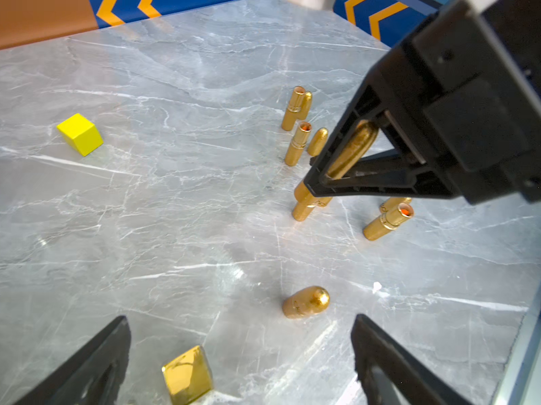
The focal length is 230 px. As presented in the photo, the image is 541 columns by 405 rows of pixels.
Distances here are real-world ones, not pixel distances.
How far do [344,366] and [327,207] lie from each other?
15.4 cm

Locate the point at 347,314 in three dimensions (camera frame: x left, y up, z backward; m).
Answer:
(-0.074, -0.104, -0.238)

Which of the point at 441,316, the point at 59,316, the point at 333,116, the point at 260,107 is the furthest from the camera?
the point at 333,116

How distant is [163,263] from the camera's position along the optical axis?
217 millimetres

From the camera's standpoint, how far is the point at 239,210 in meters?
0.265

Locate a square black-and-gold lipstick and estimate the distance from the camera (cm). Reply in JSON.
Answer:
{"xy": [188, 374], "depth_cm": 12.6}

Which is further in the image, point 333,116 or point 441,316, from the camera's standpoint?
point 333,116

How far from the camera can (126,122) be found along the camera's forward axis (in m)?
0.290

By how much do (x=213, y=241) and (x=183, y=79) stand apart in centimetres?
27.0

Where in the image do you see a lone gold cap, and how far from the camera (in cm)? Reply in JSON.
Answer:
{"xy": [306, 302], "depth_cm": 17.9}

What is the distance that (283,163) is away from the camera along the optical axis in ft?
1.037

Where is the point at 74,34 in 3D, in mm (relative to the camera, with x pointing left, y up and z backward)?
(370, 299, -381)

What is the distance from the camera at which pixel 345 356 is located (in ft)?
0.721

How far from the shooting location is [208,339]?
19.8 centimetres

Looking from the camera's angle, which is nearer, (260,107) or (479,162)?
(479,162)

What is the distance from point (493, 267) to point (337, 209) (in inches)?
7.56

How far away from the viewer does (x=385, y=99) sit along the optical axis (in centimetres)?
10.8

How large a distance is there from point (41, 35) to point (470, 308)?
73.3 cm

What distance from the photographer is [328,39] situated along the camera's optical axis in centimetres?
51.9
